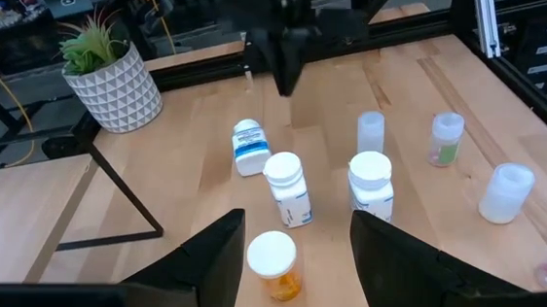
Is the gripper going to be short of the white bottle seen at (x=282, y=167) even after moving 90 mm in the direction it points?
[A] No
[B] Yes
B
Should you shift left or right to be lined up with the white cap seen at (x=272, y=250)?
[A] left
[B] right
A
Are the gripper and the white bottle seen at (x=282, y=167) aligned to within 35 mm?
[A] Yes
[B] No
B
Quick one: in the hand's frame, is the white cap seen at (x=272, y=250) up or down from the tool line, and how far?
[A] up by 111 mm
[B] down by 111 mm
B
